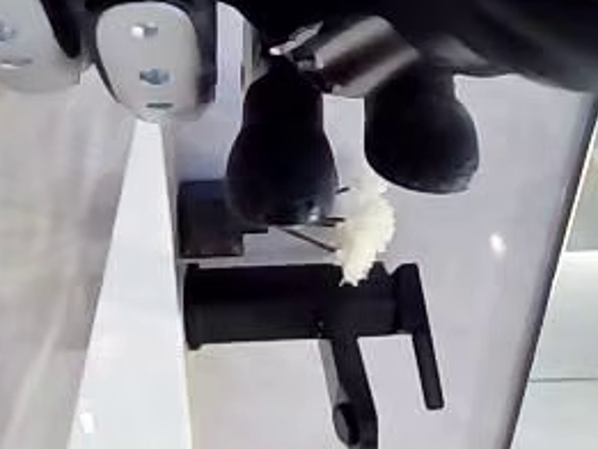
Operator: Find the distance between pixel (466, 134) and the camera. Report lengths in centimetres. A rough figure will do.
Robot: 11
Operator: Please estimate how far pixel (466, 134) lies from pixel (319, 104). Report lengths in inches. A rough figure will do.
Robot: 1
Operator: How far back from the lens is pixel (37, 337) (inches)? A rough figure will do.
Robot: 6
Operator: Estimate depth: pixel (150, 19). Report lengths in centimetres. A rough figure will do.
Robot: 9
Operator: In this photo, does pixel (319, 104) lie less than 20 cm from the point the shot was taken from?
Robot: Yes.
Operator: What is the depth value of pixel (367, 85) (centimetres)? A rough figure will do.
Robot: 10
